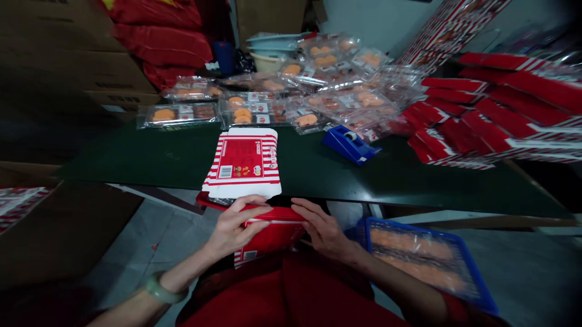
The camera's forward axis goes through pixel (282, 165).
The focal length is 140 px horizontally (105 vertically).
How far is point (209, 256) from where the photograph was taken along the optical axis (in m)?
0.209

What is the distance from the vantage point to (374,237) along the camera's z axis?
0.751 meters

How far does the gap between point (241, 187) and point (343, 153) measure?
299 millimetres

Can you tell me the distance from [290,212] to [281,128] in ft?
1.150

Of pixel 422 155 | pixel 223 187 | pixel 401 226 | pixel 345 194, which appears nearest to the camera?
pixel 223 187

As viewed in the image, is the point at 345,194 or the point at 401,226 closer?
the point at 345,194

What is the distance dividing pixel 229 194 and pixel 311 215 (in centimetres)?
16.4

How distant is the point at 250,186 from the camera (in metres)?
0.309

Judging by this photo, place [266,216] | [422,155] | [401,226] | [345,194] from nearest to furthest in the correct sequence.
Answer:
[266,216] → [345,194] → [422,155] → [401,226]

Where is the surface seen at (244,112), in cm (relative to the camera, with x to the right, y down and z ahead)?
(-12.4, -23.0, 47.4)

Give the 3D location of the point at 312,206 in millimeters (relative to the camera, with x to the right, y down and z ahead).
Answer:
(50, 91, 245)

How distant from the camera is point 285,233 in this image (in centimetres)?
26.4

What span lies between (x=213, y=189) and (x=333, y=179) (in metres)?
0.275

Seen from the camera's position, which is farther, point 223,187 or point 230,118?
point 230,118

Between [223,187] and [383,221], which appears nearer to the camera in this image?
[223,187]

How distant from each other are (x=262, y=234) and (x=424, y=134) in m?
0.579

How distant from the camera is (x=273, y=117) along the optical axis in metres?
0.473

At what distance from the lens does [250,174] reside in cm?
33.1

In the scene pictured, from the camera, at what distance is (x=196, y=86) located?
559mm

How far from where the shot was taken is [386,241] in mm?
734

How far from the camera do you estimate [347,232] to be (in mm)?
860

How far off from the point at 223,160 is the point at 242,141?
0.091m

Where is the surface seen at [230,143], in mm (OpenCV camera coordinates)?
(-141, -80, 392)
